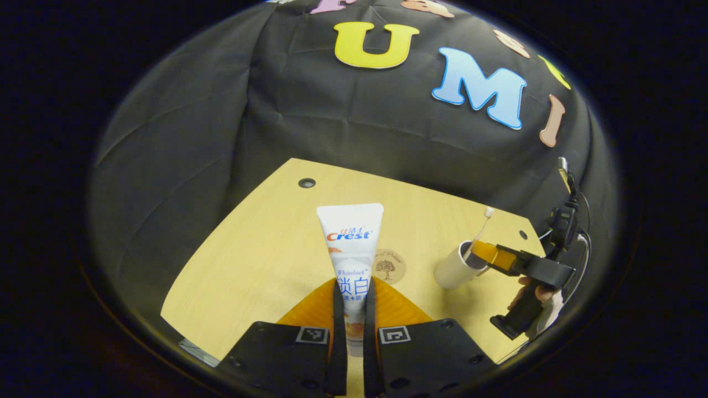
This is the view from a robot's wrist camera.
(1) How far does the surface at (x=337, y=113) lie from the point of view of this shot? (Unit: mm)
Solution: It's roughly 694 millimetres from the lens.
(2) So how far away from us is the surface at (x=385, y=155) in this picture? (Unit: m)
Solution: Estimated at 0.752 metres.
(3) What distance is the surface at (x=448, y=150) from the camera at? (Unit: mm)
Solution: 644 millimetres, roughly.
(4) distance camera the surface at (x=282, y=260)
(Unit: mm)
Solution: I'd estimate 342 millimetres.
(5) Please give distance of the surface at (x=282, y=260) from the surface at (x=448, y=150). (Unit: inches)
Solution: Around 29.6 inches, point to point.
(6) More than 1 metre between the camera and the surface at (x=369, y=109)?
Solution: No
